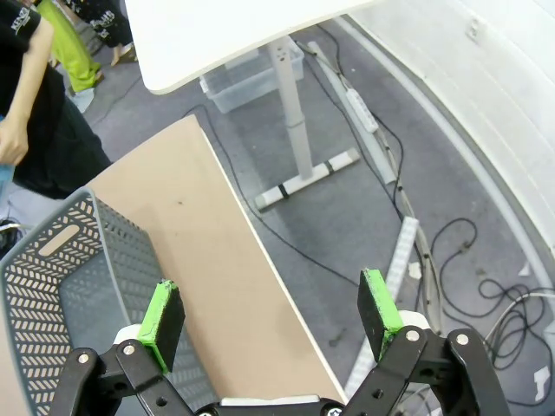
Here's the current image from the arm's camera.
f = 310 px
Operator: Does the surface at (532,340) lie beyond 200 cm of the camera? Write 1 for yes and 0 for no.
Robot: 0
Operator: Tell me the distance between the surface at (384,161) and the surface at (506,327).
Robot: About 97.0 cm
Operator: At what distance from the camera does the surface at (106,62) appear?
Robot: About 215.4 cm
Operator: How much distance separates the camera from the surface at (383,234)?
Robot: About 132.6 cm
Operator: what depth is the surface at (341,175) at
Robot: About 146.4 cm
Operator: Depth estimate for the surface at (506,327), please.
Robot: About 104.7 cm
